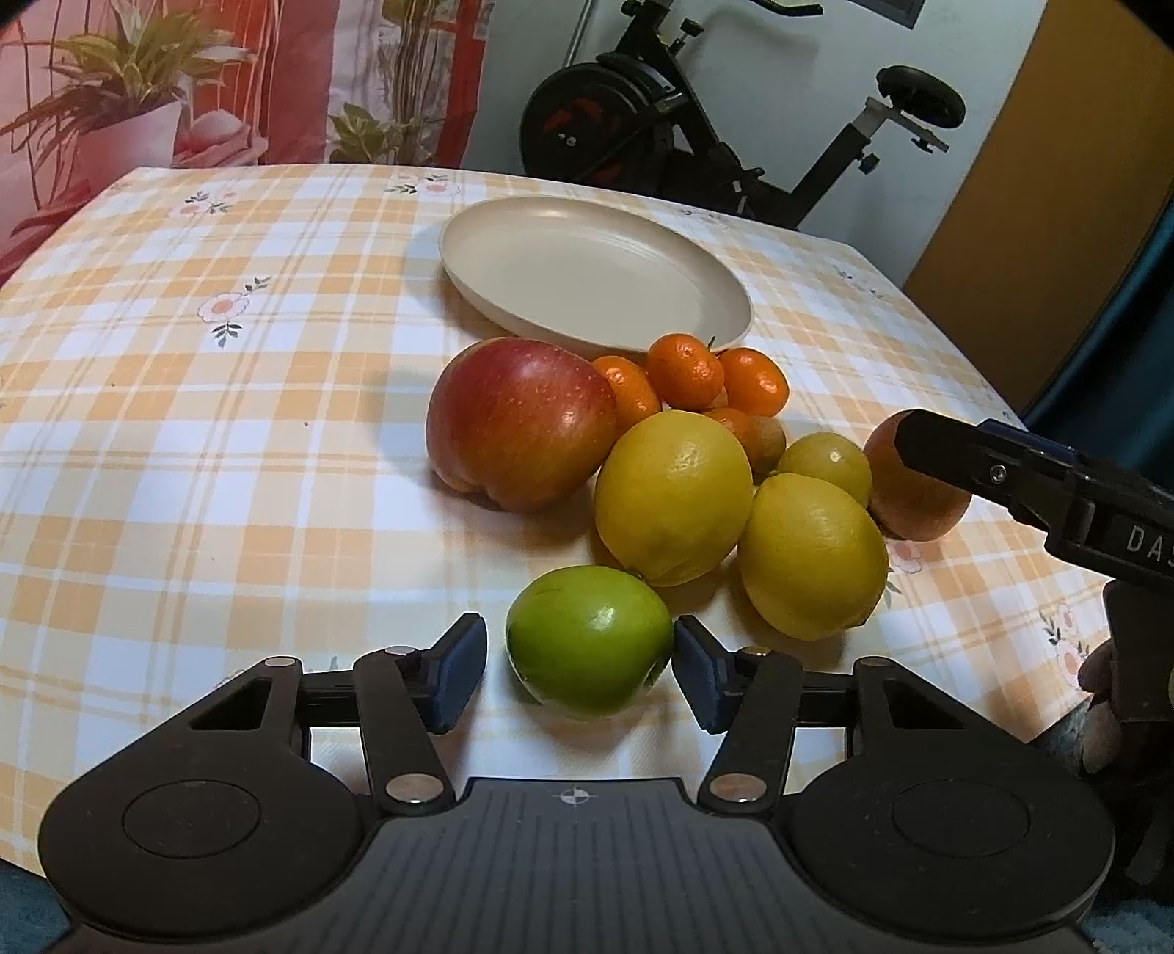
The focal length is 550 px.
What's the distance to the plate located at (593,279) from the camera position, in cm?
Approximately 33.3 centimetres.

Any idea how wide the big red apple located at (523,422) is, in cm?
Just about 6.3 centimetres.

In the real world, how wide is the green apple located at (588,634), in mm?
About 41 millimetres, judging by the image.

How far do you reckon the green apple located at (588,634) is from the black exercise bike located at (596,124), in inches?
Roughly 56.5 inches in a straight line.

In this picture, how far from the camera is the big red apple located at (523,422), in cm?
Close to 17.3 centimetres.

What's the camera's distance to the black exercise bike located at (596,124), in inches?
About 46.1 inches.

